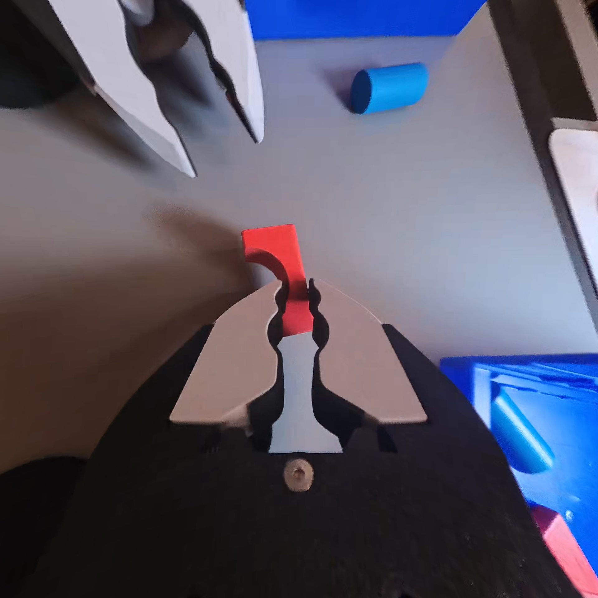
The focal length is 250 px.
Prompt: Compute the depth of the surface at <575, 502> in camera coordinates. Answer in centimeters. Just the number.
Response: 20.6

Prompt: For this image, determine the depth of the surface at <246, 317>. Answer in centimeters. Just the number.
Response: 9.9

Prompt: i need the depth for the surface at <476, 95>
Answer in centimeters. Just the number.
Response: 27.3

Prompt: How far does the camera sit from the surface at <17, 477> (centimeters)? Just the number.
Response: 12.1

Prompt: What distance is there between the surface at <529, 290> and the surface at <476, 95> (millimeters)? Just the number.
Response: 217

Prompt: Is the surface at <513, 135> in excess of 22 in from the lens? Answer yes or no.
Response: No

